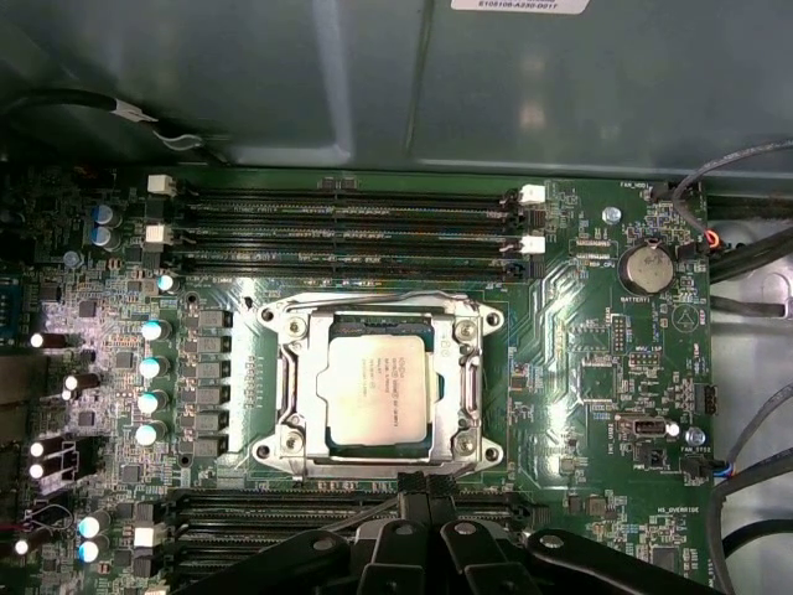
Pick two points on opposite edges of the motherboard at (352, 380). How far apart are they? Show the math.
Actual size ≈ 28.3 cm
Edge pixels: (26, 380), (710, 380)
Apparent size = 710 - 26 = 684 px
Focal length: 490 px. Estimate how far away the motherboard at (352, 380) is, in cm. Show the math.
Depth = focal length · actual size / apparent size = 490 · 28.3 / 684 = 20.3 cm
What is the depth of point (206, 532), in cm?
19.3
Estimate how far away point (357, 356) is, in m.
0.196
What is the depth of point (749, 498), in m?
0.220
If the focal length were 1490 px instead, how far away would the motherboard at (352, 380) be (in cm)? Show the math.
Depth = focal length · actual size / apparent size = 1490 · 28.3 / 684 = 61.6 cm
